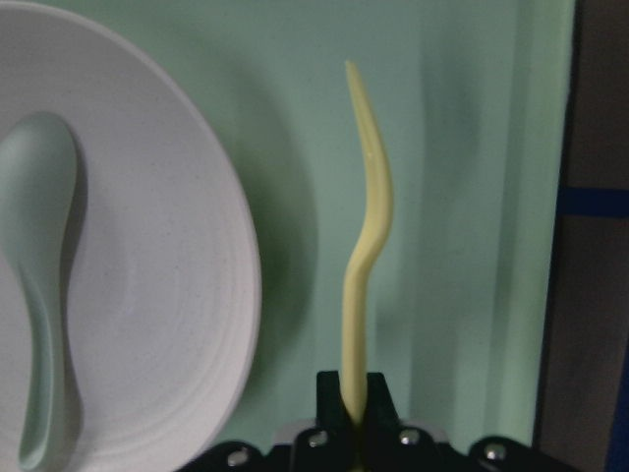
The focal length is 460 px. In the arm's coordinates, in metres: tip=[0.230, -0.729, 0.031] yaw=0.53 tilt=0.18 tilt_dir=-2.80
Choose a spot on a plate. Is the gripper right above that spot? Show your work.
Plate: pixel (162, 304)
Spot straight below the gripper: (356, 378)
Gap right in the image ≈ -0.080 m
Gap up in the image ≈ 0.030 m
Image right, in the arm's axes = (cos(yaw), sin(yaw)) = (cos(0.53), sin(0.53)) = (0.863, 0.506)
Image up, in the arm's axes = (-sin(yaw), cos(yaw)) = (-0.506, 0.863)
Move = gap right × image right + gap up × image up = -0.080 × (0.863, 0.506) + 0.030 × (-0.506, 0.863) = (-0.084, -0.015) m
Target = tip + move = (0.230, -0.729) + (-0.084, -0.015) = (0.146, -0.744) m
Length of the move = √((-0.084)² + (-0.015)²) = 0.085 m
Lined up (within 0.02 m)? 0.085 ≥ 0.02, so no
